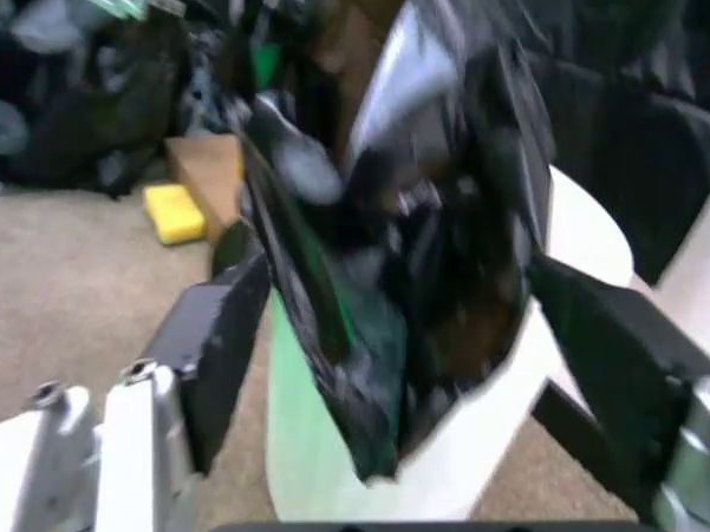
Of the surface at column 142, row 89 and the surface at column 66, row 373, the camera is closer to the surface at column 66, row 373.
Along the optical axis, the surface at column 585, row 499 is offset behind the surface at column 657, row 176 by 10.6 cm.
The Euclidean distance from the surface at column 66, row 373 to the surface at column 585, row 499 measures 59.9 cm.
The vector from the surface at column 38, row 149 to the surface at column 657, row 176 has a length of 80.3 cm.
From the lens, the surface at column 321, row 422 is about 26.4 cm away.
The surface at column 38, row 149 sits 58.7 cm from the camera.
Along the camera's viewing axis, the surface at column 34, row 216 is 57.2 cm out.
